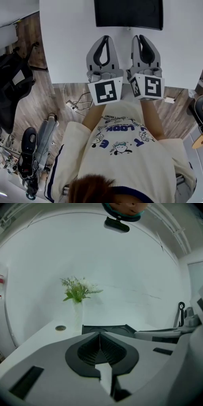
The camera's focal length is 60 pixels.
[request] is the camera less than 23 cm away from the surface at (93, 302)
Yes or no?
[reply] no
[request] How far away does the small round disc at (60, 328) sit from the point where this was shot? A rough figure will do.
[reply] 31 cm
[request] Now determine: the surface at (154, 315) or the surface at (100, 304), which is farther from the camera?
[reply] the surface at (154, 315)
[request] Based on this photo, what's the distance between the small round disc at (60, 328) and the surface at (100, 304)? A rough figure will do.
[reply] 30 cm
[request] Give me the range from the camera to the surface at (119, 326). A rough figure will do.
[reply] 30 cm
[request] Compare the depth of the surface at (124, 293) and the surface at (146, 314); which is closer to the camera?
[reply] the surface at (124, 293)
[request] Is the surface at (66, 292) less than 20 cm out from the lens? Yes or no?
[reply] no
